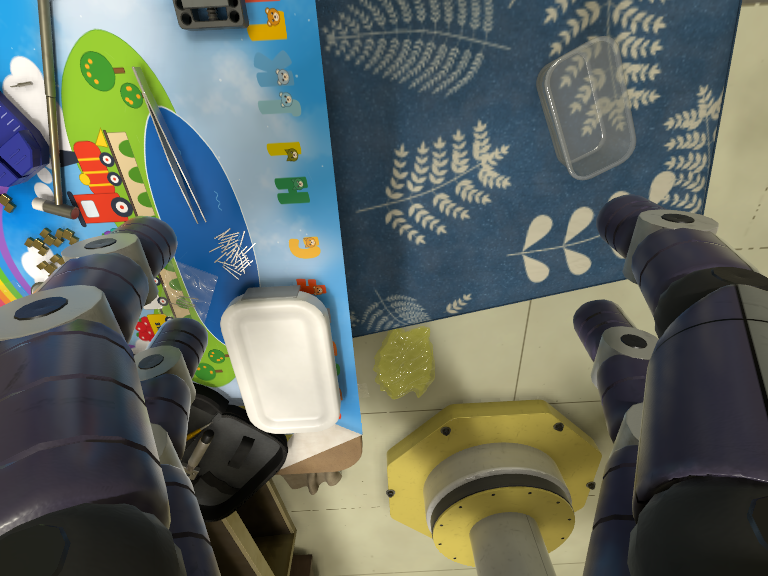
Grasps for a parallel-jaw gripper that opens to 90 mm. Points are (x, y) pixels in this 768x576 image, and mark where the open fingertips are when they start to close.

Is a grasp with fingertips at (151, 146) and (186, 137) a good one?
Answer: Yes

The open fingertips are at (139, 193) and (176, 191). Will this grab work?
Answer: No

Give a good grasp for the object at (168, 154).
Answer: [[154, 153], [192, 146]]

